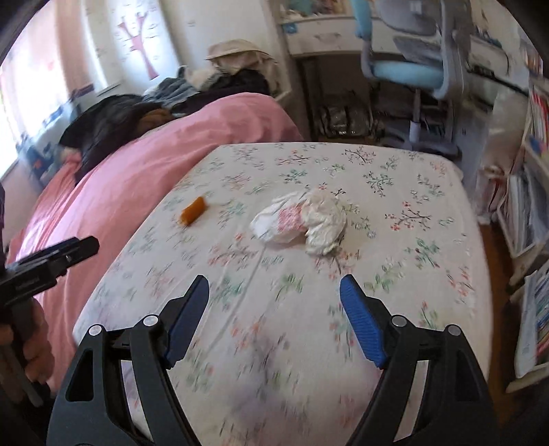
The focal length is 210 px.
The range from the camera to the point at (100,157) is 0.641 metres.
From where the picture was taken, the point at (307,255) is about 0.214 metres away.
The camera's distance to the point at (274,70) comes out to 0.816 metres.
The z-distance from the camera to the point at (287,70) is 0.826 metres.
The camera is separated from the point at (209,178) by 0.369 metres.
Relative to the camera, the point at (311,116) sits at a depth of 1.182 metres.
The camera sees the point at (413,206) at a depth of 0.220 metres.
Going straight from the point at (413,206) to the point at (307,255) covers 0.148 metres.
